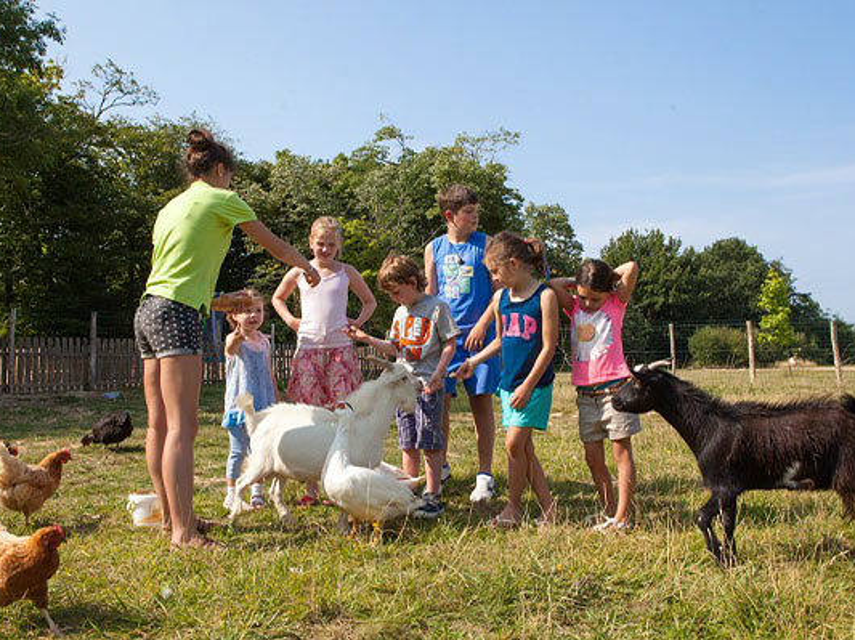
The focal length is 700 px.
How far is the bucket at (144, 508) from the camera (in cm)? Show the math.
Opposite edges: (126, 509), (161, 509)
True size ≈ 20.4 cm
Apparent size = 161 - 126 = 35 px
Depth = focal length · true size / apparent size = 700 · 20.4 / 35 = 408.0 cm
